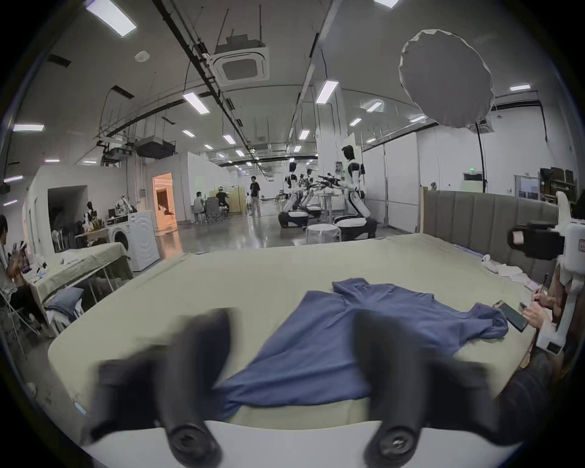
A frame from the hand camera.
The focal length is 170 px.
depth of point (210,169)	724 centimetres
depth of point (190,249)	306 centimetres
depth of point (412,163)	231 centimetres
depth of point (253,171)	765 centimetres
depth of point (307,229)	180 centimetres
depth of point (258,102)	602 centimetres
